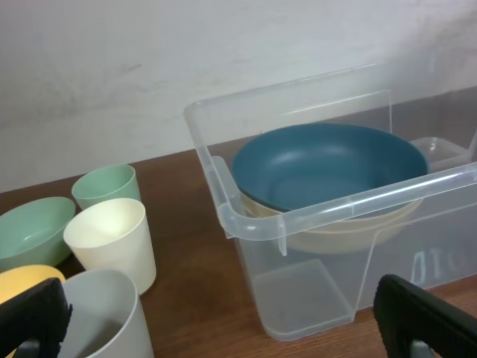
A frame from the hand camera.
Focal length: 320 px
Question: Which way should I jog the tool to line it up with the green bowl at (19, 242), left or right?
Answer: left

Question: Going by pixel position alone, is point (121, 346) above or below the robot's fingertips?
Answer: below

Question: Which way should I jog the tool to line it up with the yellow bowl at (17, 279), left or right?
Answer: left

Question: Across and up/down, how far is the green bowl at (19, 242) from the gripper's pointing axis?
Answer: left: 278mm, down: 195mm

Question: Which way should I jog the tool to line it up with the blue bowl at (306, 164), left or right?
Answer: right

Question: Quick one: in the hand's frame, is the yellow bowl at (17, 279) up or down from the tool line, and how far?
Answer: down: 155mm

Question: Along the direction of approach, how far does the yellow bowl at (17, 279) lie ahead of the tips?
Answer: ~168mm

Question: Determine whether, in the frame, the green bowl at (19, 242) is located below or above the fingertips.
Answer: above

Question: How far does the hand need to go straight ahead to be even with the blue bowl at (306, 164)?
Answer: ~326mm

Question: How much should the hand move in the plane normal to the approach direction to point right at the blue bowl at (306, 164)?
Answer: right: 109mm, down: 99mm

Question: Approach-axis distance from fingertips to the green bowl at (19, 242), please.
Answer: ~281mm

